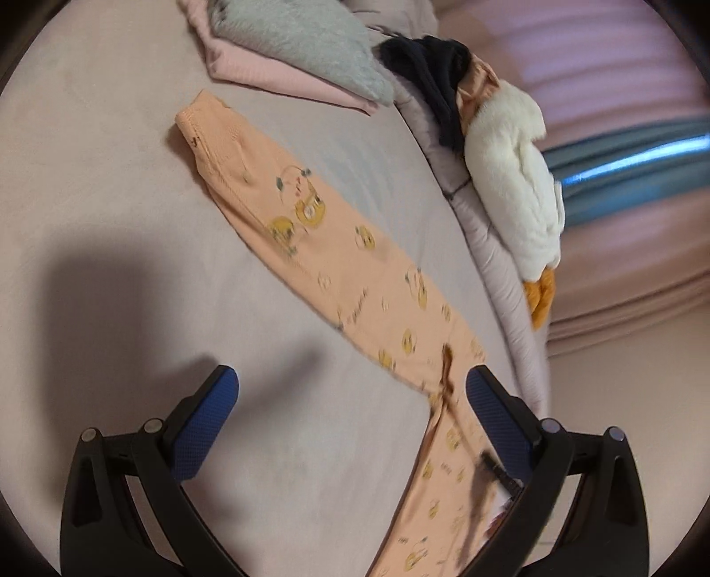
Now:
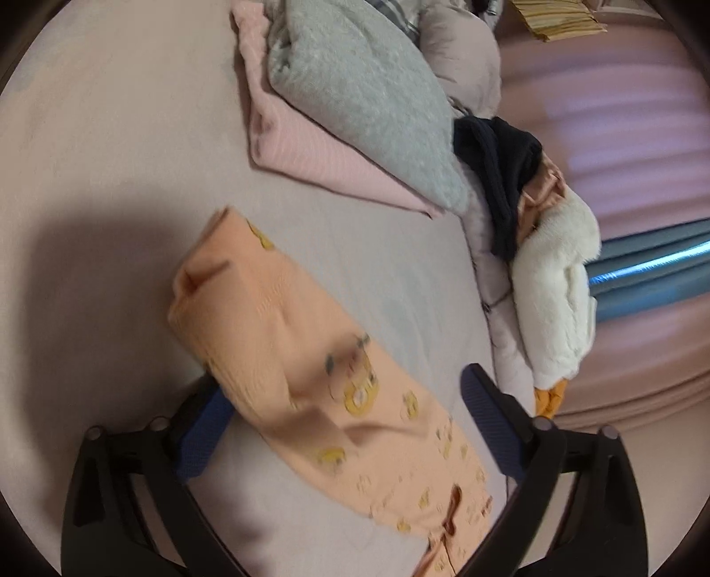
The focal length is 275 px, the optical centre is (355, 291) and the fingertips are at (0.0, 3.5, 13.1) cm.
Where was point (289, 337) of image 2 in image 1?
[245, 157]
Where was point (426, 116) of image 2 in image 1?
[334, 32]
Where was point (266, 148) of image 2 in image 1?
[218, 66]
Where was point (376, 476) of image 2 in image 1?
[337, 280]
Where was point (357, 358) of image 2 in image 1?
[302, 183]
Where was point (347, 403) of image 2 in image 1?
[298, 214]
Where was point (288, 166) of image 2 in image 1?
[235, 75]
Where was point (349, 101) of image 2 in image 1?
[268, 31]
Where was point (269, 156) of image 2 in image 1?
[221, 70]
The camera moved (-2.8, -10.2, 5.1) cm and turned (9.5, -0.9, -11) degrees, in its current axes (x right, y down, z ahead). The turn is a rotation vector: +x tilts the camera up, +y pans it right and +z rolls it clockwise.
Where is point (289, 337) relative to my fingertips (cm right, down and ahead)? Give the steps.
Match in image 1: (245, 157)
Lens distortion: too large to triangulate
Depth by eye ≈ 13.4 cm
Right of the camera = (x - centre x) * depth / focal length = (289 - 355) * 13.4 / 275 = -3.2 cm
Down from the camera = (y - centre y) * depth / focal length = (337 - 291) * 13.4 / 275 = 2.2 cm
Offset = (right, down, depth) - fingertips = (-3.2, 2.2, 13.4) - (0.0, 3.5, 13.1) = (-3.2, -1.3, 0.3) cm
If I closed now, would that point be between the fingertips? maybe
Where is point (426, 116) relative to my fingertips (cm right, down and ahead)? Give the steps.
Match in image 1: (334, 32)
Lens distortion: noticeable, but triangulation still works here
With the camera's turn undone = (334, 32) rotated by (-9.5, 0.9, 11) degrees = (380, 108)
Parallax in x = 380 - 426 = -46 px
Pixels from centre = 380 - 355 = 25 px
Depth = (focal length * move right - pixels from centre * move ahead) / parallax = (275 * (-2.8) - 25 * 5.1) / (-46) = (-770 - 127.5) / (-46) = -897.5 / (-46) = 19.5 cm
Right of the camera ≈ 6.1 cm
Down from the camera ≈ -14.9 cm
Offset = (right, down, depth) - fingertips = (6.1, -14.9, 19.5) - (0.0, 3.5, 13.1) = (6.1, -18.4, 6.4) cm
If I closed now, would that point be between the fingertips? no
